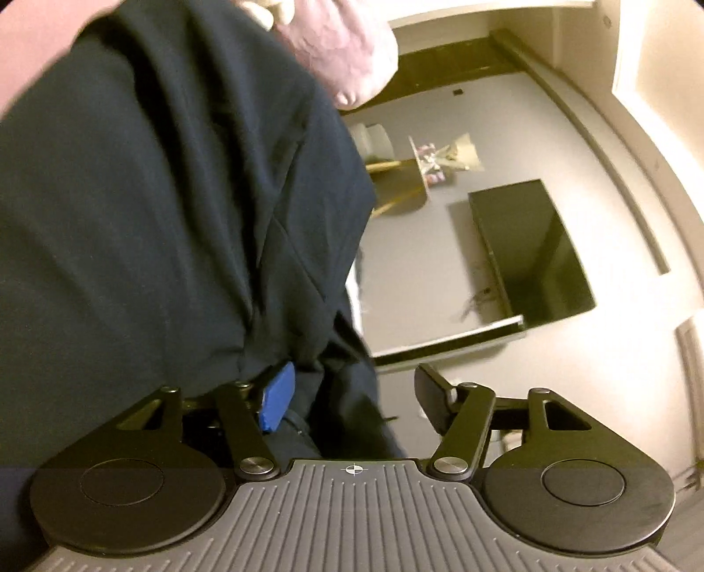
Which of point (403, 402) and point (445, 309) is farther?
point (445, 309)

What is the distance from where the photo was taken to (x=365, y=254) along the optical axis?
218.7 centimetres

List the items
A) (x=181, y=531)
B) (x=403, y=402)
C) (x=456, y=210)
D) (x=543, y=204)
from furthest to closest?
1. (x=456, y=210)
2. (x=543, y=204)
3. (x=403, y=402)
4. (x=181, y=531)

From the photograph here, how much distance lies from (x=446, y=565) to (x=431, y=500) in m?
0.015

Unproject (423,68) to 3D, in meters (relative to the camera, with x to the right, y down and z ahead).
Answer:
(0.711, -2.275, 2.775)

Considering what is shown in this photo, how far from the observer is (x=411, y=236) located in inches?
83.54

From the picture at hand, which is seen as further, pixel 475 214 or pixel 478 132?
pixel 478 132

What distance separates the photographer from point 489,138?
2.198 meters

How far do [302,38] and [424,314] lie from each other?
1628 mm

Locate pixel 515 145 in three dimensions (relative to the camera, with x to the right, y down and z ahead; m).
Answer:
(1.225, -1.093, 2.102)

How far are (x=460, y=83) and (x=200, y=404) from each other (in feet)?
10.879

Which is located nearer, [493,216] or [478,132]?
[493,216]

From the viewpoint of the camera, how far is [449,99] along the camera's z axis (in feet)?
8.185

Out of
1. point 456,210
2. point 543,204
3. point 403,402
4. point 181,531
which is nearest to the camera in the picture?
point 181,531

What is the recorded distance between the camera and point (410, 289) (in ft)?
6.564

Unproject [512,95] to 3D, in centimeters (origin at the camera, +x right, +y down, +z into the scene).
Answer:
(140.8, -173.3, 230.1)

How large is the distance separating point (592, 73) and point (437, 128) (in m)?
1.570

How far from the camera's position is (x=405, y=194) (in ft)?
7.021

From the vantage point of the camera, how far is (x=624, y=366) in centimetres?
134.4

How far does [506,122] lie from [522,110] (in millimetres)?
237

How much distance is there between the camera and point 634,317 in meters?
1.406

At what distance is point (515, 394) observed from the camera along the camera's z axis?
1507 millimetres

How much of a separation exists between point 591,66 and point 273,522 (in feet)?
10.651
